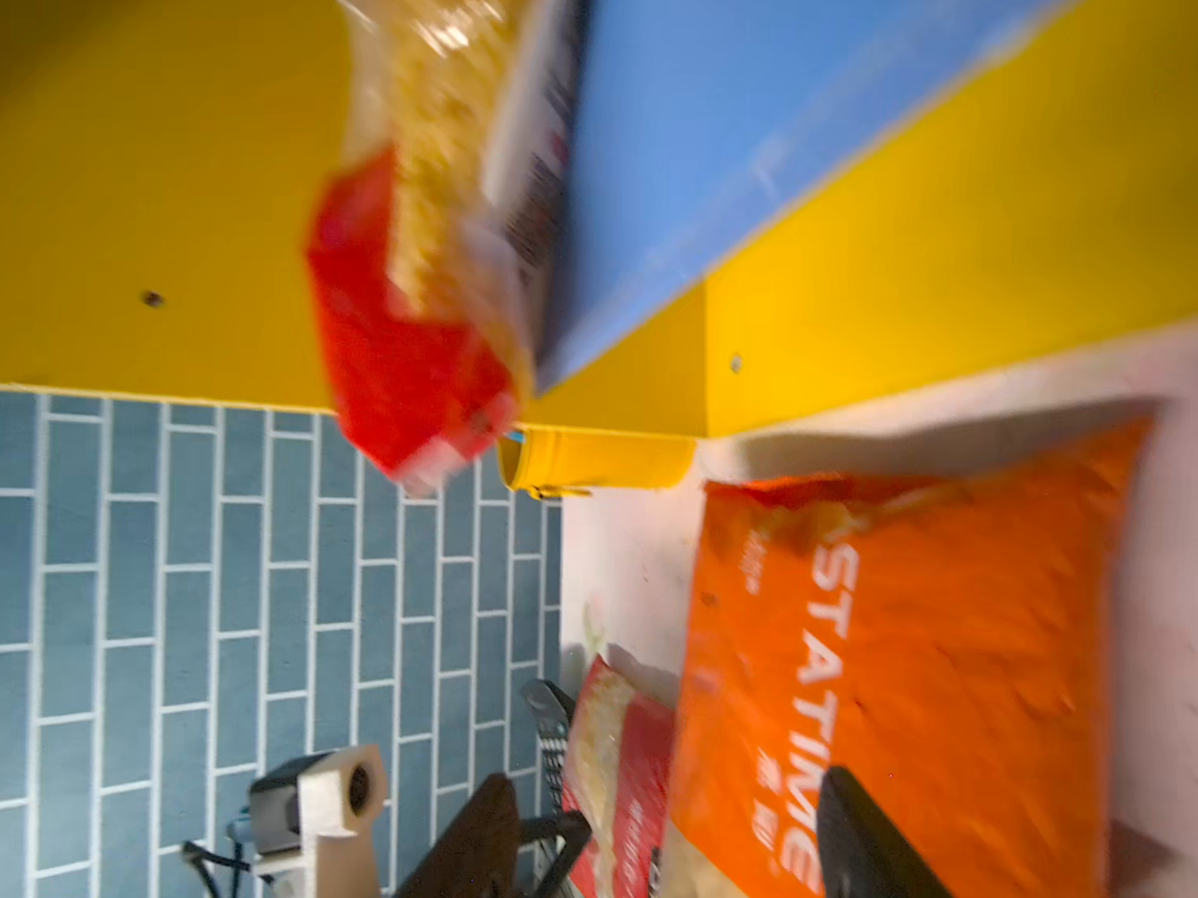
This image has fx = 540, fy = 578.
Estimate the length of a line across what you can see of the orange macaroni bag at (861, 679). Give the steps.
Actual size ~ 15.2 cm
Opposite edges: (685, 667), (1108, 696)
Size in the image = sqrt((1108 - 685)**2 + (696 - 667)**2) = 424 px
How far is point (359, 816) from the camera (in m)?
0.235
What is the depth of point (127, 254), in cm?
21.0
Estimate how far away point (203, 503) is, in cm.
52.0
